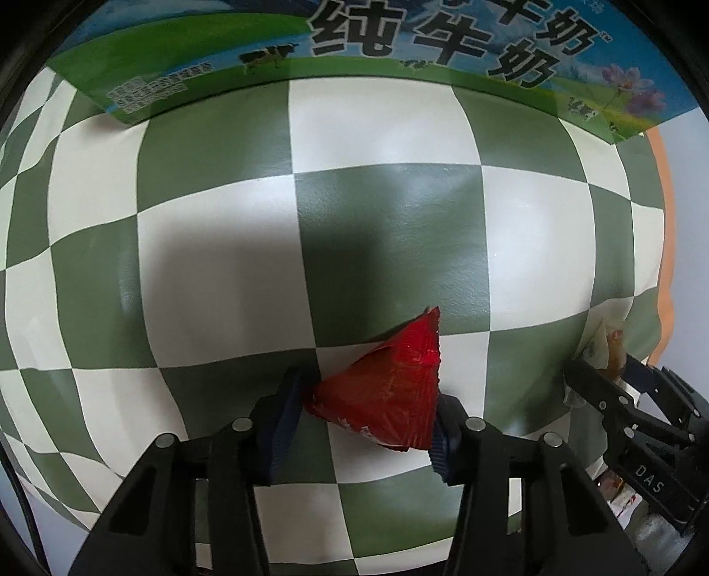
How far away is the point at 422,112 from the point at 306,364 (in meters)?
0.119

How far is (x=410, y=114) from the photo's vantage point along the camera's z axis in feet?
0.299

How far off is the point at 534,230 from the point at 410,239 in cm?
6.1

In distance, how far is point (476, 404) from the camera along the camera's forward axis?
0.407 feet

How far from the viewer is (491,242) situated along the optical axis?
0.105 metres

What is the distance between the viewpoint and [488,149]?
95 mm

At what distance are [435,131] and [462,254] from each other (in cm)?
5.4

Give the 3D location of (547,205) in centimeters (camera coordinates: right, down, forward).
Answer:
(9.1, -4.9, 10.0)

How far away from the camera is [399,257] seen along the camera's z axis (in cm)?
10.6

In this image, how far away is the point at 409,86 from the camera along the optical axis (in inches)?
3.41

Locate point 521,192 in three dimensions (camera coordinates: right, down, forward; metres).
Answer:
(0.075, -0.052, 0.099)

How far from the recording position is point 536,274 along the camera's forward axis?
0.109 metres

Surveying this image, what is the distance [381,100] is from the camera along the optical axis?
0.088 m

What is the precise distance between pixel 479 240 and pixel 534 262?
3.1cm

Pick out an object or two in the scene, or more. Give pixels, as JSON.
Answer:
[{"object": "red triangular snack packet", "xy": [399, 363]}, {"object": "bun", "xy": [614, 341]}, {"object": "green-and-white checked tablecloth", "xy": [390, 222]}, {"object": "blue-and-green milk carton box", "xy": [399, 44]}]
